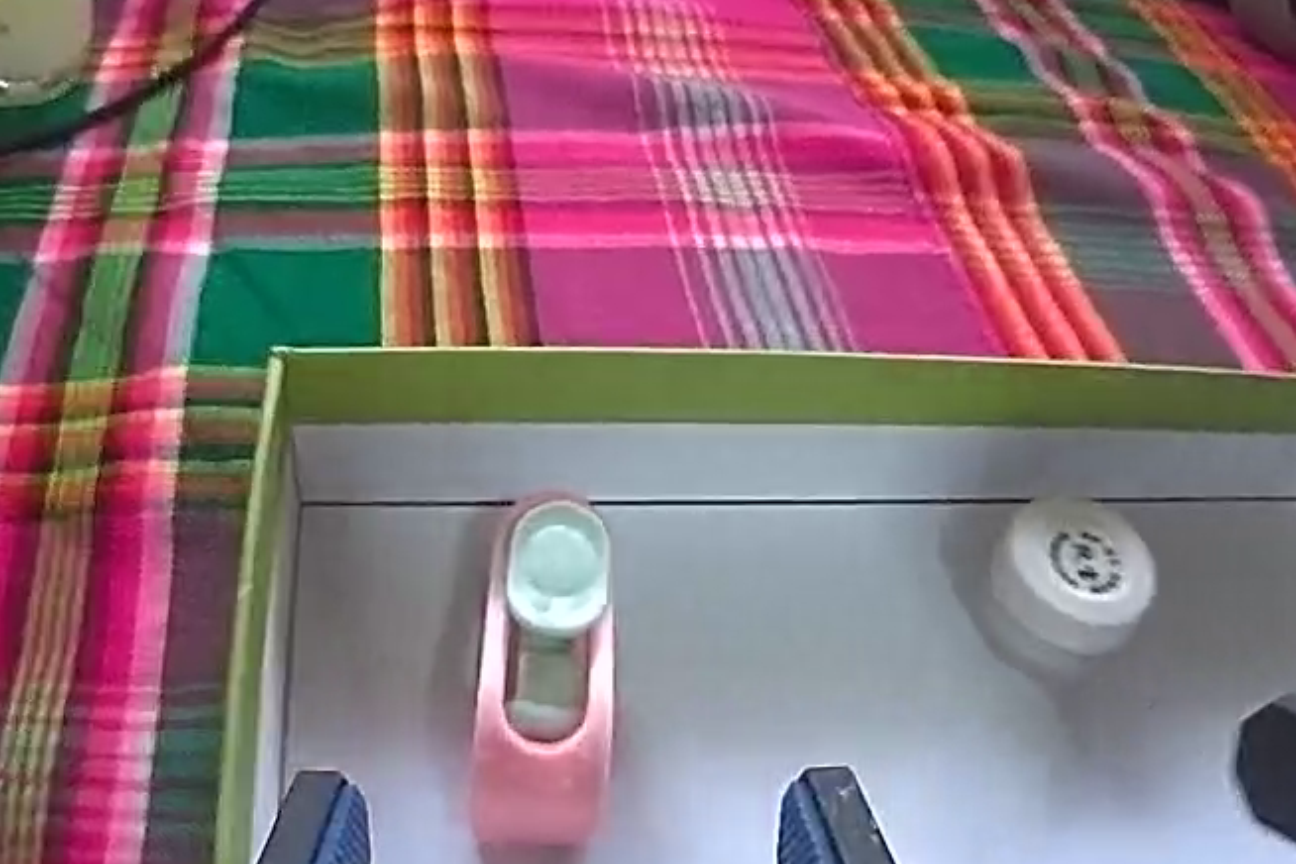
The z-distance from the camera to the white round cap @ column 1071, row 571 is 18.3 centimetres.
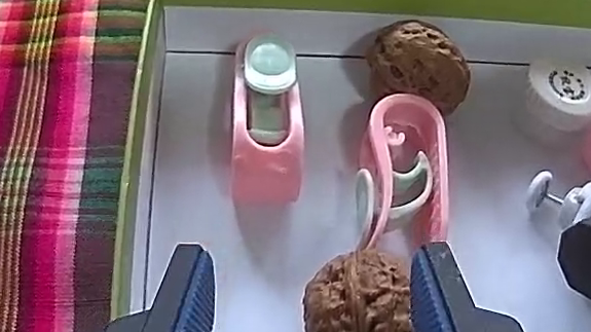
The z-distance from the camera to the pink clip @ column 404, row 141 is 17.2 centimetres.
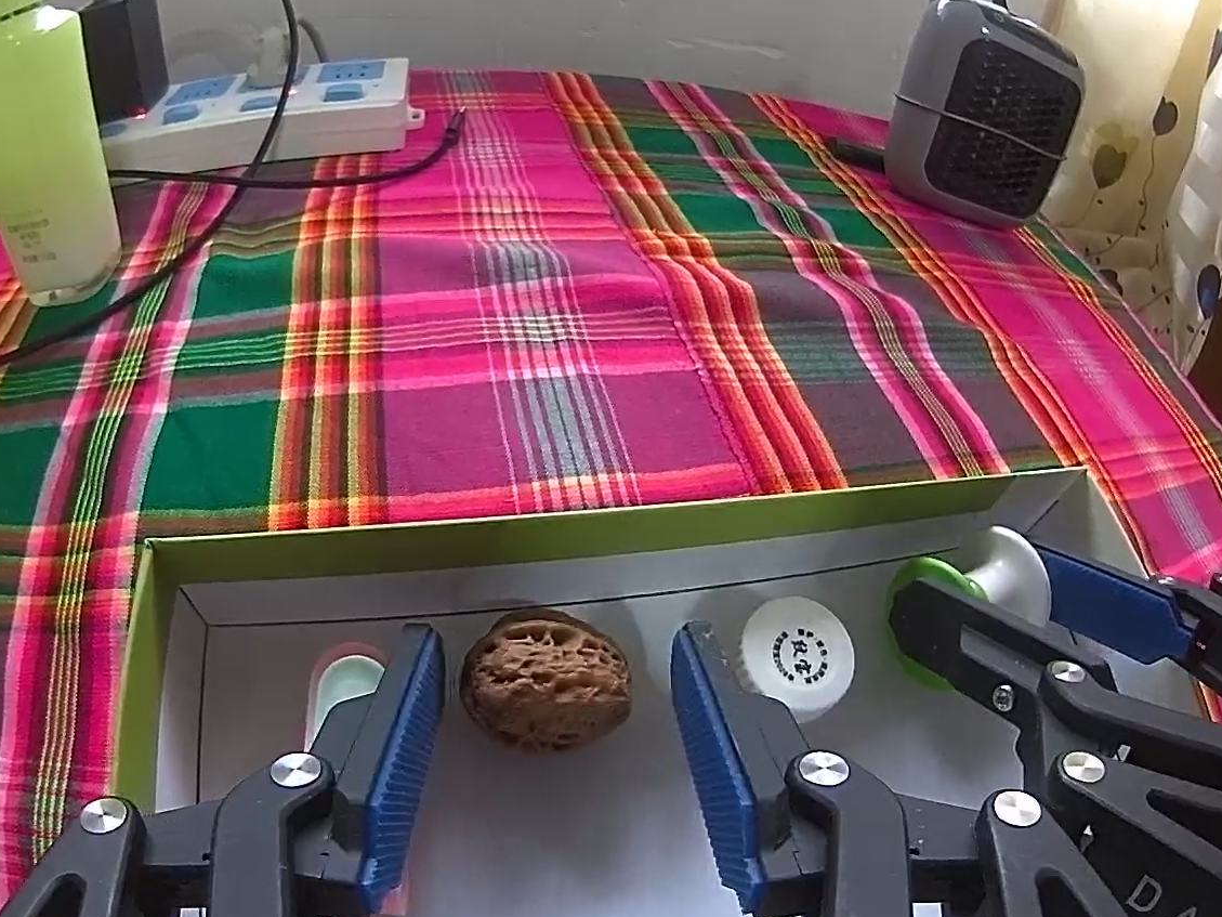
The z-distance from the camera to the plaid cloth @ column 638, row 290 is 22.1 centimetres.
